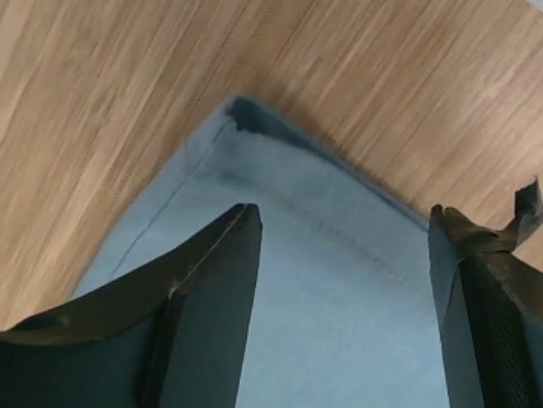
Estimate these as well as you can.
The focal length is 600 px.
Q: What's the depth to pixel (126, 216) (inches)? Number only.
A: 7.0
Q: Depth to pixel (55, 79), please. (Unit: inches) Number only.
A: 6.3
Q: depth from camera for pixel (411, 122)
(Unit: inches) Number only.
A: 6.0
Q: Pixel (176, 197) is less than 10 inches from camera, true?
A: Yes.
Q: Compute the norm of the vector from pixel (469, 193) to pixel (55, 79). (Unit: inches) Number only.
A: 4.5
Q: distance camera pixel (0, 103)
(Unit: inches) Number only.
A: 6.5
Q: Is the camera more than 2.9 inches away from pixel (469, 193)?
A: Yes.
